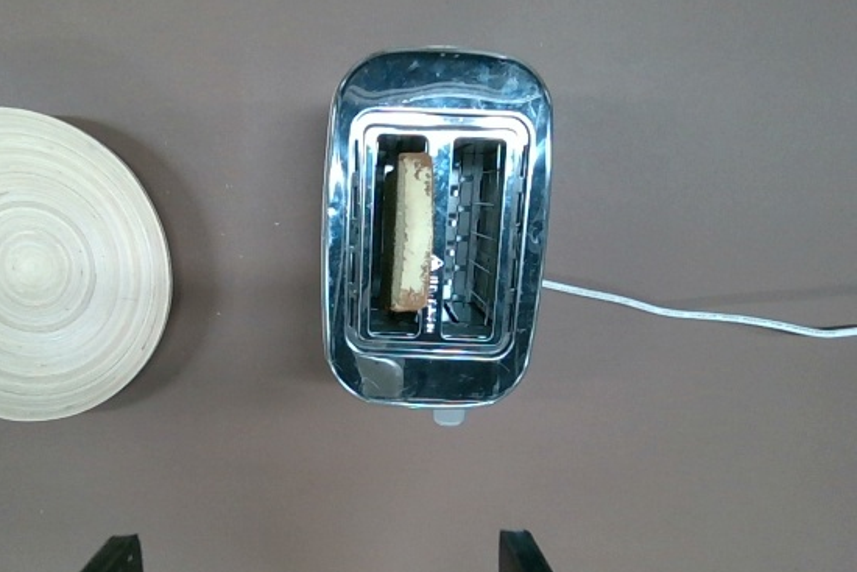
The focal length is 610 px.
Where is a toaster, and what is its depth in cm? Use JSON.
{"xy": [440, 133], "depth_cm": 40.0}
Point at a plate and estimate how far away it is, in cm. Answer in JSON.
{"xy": [17, 267], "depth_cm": 59.7}
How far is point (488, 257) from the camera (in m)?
0.45
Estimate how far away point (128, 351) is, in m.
0.59
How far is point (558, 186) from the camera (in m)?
0.58
